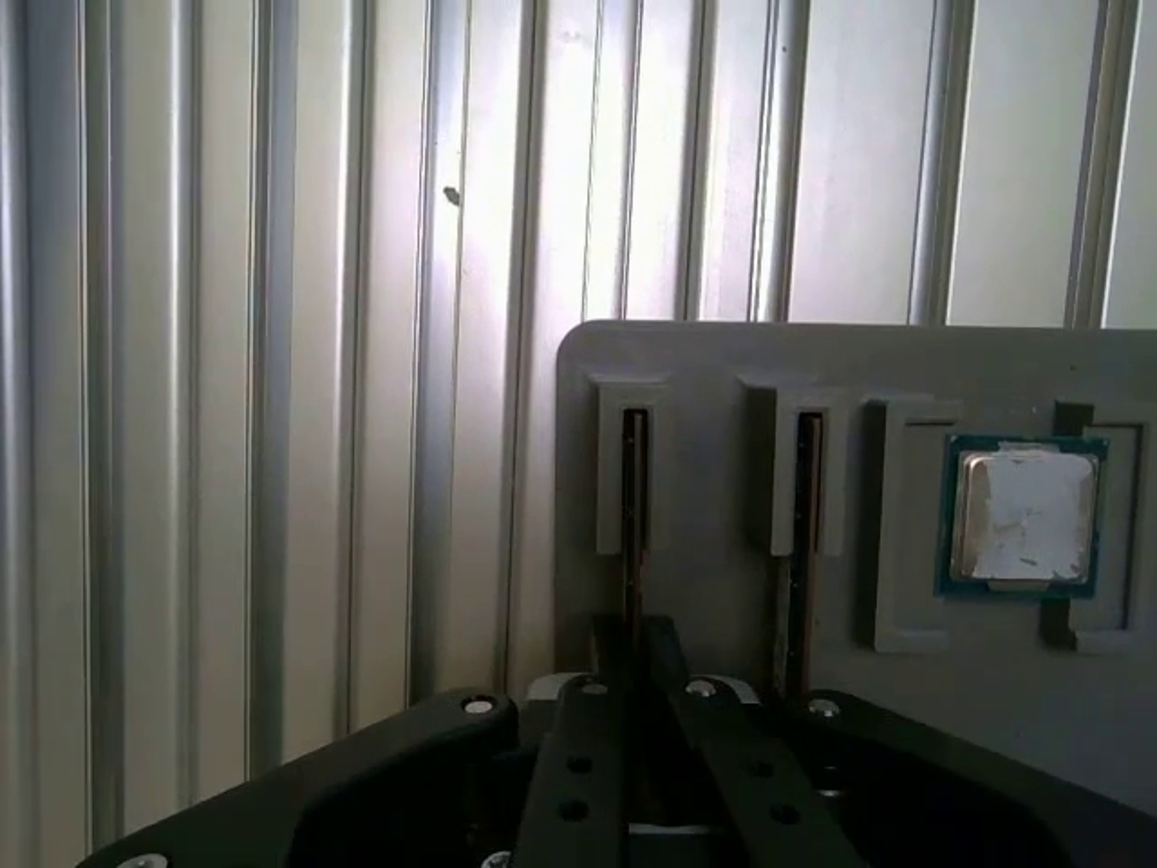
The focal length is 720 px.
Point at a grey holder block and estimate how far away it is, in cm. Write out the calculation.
Pixel: (778, 407)
Opposite edges: (788, 555), (798, 387)
Apparent size = √((798 − 788)² + (555 − 387)²) = 168 px
Physical size ≈ 3.5 cm
Distance from the camera = focal length × physical size / apparent size = 720 × 3.5 / 168 = 15.0 cm
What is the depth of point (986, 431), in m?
0.162
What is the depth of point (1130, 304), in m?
0.172
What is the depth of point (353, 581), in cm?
17.5
